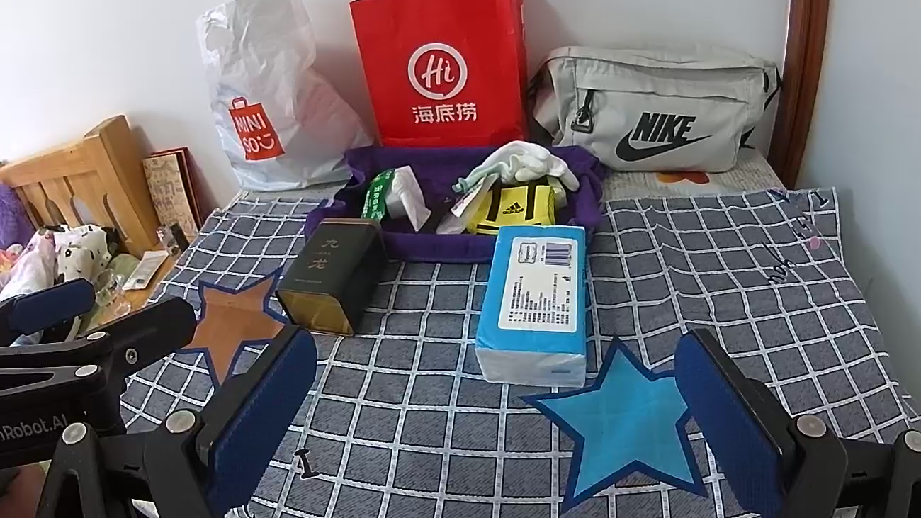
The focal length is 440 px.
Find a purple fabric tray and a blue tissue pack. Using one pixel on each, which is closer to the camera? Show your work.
Purple fabric tray: at (438, 167), depth ≈ 65.6 cm
Blue tissue pack: at (532, 317), depth ≈ 35.2 cm
Depths: 35.2 < 65.6
Closer: blue tissue pack
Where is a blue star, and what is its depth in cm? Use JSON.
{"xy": [623, 423], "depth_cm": 31.5}
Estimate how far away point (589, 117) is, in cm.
60.5
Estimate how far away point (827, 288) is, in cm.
39.0
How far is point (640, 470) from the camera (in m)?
0.278
